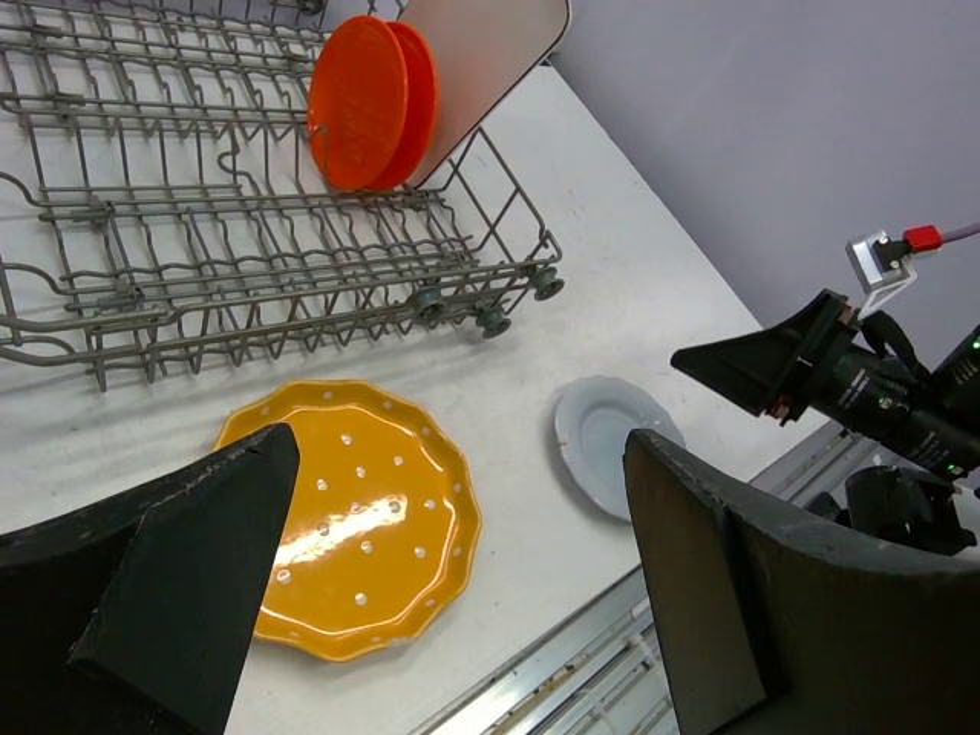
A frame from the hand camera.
With respect to the fingertips, the orange plate located at column 383, row 524 shows up on the left side of the frame.
To line the grey plate located at column 601, row 409 up with the gripper, the robot's other arm would have to move it in this image to the left.
In this shot, the vertical image direction of the grey plate located at column 601, row 409 with respect to the orange plate located at column 383, row 524 is up.
